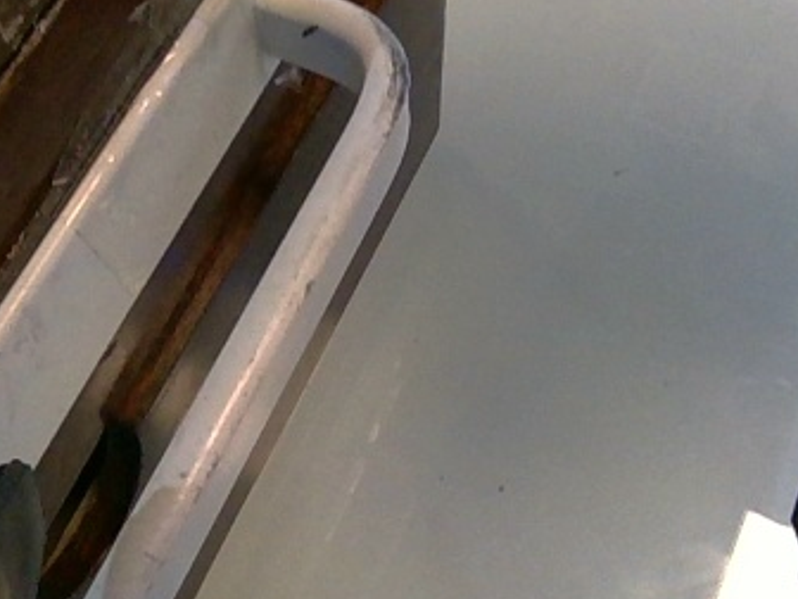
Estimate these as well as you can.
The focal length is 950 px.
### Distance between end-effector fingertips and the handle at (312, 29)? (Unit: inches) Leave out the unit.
3.3

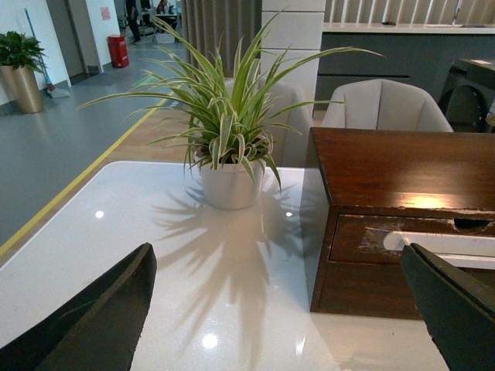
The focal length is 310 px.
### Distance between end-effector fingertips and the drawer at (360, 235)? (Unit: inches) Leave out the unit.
12.5

